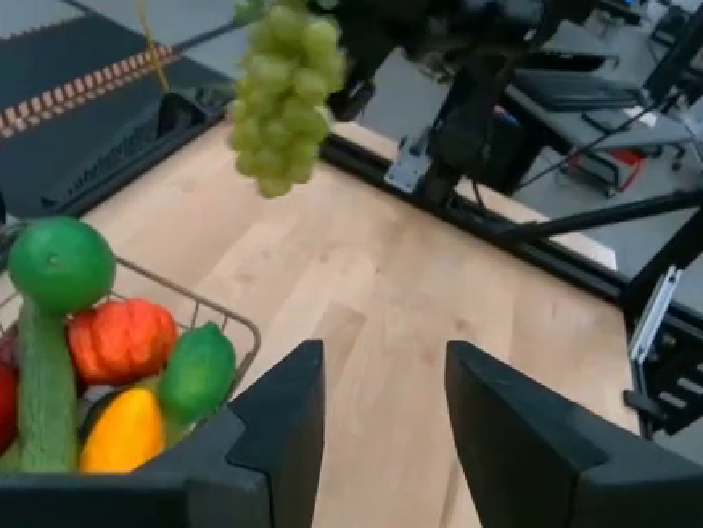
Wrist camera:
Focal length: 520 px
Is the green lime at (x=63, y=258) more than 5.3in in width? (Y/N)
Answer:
N
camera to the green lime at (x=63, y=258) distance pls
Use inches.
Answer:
Roughly 13.3in
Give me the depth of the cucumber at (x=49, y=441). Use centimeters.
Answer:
Roughly 30.7cm
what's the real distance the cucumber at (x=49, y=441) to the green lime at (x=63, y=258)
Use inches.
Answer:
Roughly 4.5in
